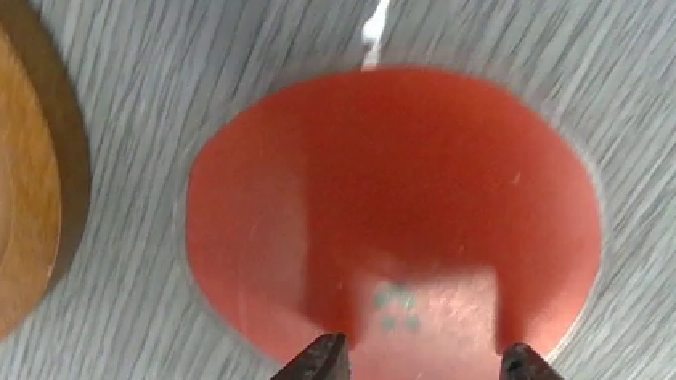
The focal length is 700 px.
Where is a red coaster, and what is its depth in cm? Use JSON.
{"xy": [395, 209], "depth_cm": 13.8}
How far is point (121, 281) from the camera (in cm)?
15.0
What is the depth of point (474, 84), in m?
0.126
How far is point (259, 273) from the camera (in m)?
0.147
